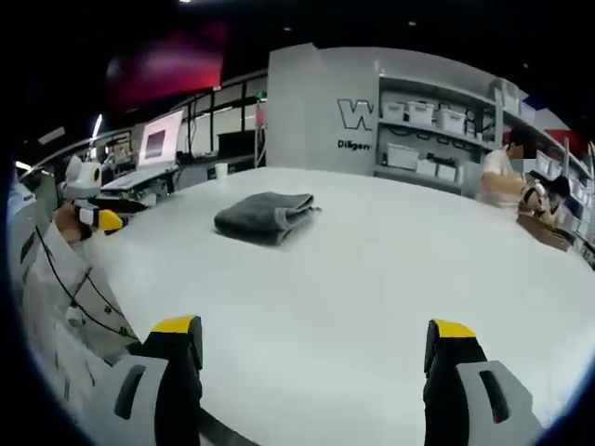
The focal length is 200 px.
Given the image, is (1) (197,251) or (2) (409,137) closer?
(1) (197,251)

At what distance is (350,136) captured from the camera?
2.537 metres

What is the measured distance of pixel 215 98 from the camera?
136.69 inches

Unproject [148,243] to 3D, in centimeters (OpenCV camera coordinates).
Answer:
(-37.1, 2.9, 34.5)

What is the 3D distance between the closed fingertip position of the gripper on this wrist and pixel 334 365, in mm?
83

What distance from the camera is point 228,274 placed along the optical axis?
0.282m

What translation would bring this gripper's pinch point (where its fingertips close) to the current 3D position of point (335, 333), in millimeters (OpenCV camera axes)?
(18, 57, 68)

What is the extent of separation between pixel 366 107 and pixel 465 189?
184.6 centimetres

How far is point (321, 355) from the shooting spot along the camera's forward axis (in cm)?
17.0

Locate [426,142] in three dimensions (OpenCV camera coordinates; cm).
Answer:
(160.6, -120.9, 213.9)

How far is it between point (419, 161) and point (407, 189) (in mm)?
1457

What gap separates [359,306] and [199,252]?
29.4cm

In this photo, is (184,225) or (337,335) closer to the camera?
(337,335)

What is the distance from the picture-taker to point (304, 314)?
0.222 meters

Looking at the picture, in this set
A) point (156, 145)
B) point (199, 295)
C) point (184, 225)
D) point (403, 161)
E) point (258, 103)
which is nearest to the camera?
point (199, 295)

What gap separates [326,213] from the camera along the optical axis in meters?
0.525

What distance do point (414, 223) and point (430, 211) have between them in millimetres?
178

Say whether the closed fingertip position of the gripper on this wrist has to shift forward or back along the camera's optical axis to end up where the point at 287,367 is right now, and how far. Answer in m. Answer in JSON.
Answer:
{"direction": "forward", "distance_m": 0.028}

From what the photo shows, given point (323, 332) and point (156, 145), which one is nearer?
point (323, 332)

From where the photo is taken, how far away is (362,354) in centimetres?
16.9

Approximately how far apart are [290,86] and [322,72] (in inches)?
20.97

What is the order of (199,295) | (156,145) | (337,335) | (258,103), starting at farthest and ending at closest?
(258,103), (156,145), (199,295), (337,335)

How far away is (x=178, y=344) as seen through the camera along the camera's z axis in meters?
0.066

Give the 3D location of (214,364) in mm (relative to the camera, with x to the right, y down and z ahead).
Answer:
(-94, 133, 147)

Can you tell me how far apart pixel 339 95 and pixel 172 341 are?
3062mm

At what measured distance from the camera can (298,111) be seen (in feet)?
8.409

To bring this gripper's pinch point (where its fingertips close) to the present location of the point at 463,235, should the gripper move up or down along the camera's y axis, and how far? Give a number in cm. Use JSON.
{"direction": "up", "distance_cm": 4.3}
